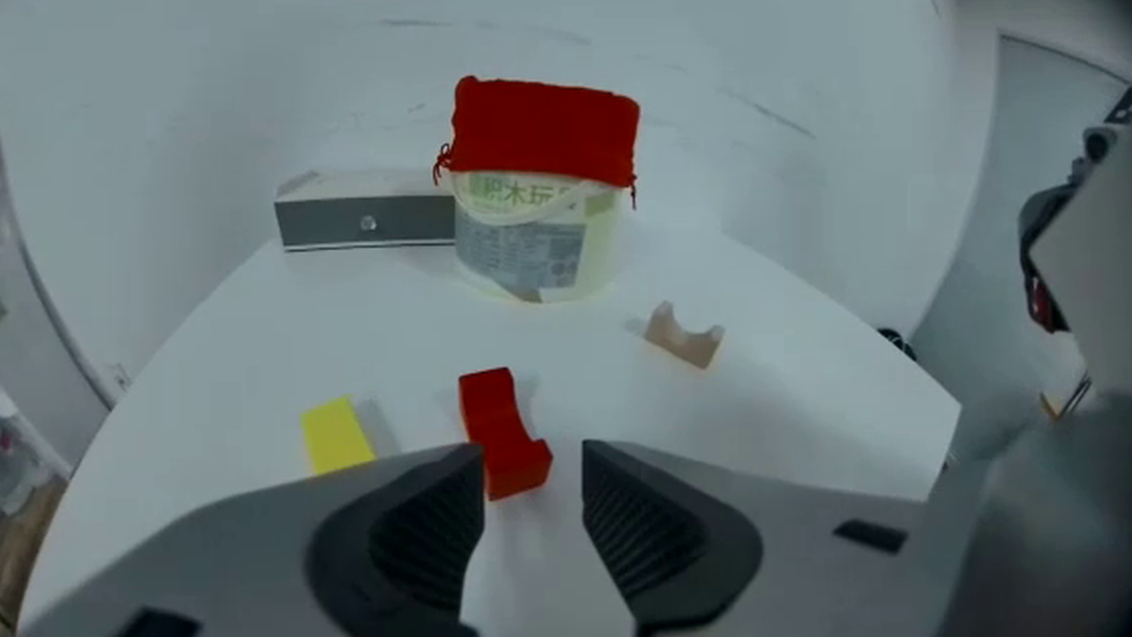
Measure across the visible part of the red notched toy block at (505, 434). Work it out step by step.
Actual size ≈ 6.5 cm
Edges: (484, 372), (525, 491)
Apparent size = sqrt((525 - 484)^2 + (491 - 372)^2) = 126 px
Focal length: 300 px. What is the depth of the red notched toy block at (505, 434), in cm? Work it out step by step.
Depth = focal length * actual size / apparent size = 300 * 6.5 / 126 = 15.5 cm
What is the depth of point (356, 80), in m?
0.35
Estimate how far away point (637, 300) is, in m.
0.31
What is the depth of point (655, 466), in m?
0.07
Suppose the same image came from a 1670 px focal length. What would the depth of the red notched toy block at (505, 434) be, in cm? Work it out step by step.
Depth = focal length * actual size / apparent size = 1670 * 6.5 / 126 = 86.2 cm
